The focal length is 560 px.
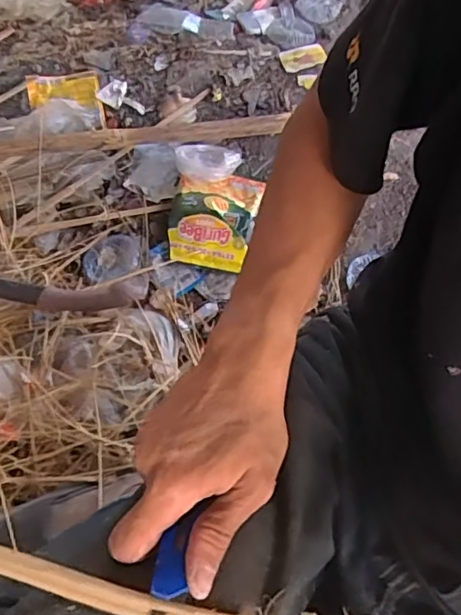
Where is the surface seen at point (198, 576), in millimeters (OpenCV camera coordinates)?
(-17, 144, 320)

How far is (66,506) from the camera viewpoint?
2.278 ft

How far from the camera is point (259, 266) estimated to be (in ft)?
1.29

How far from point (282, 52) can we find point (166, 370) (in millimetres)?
658

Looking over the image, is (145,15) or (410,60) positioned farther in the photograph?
(145,15)

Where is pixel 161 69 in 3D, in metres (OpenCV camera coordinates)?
(-0.133, -0.456, 1.017)

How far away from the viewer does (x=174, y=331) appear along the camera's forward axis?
845 millimetres

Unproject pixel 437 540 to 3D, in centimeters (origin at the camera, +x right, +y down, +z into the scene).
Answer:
(13.8, 15.3, 39.1)

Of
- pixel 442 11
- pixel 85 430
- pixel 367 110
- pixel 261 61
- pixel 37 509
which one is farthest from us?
pixel 261 61

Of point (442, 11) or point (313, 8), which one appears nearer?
point (442, 11)

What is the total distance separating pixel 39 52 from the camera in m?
1.02

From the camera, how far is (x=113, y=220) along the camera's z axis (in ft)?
2.95

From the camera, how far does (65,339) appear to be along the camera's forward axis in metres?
0.83

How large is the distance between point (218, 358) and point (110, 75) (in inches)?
32.29

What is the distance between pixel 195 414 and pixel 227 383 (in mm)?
27

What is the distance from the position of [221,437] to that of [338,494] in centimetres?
12.7

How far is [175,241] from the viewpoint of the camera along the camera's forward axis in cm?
87.4

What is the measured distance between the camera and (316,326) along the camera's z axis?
1.581ft

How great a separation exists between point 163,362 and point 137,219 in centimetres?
25.2

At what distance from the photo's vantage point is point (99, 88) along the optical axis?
98.6 centimetres

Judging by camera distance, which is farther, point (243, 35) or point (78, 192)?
point (243, 35)

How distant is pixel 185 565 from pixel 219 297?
1.890 feet

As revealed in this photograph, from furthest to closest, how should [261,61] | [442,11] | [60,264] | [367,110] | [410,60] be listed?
[261,61] → [60,264] → [367,110] → [410,60] → [442,11]
